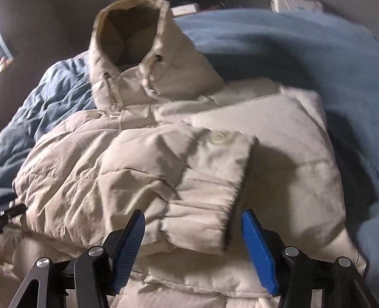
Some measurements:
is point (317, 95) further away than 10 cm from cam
Yep
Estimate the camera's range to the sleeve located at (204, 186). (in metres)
Estimated at 0.146 m.
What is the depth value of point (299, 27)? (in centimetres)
Close to 37.0 cm.
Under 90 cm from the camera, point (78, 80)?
Yep
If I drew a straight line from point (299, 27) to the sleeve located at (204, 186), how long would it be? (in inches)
Roughly 20.0 in.
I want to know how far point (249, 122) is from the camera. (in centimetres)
I'd estimate 20.7 cm.
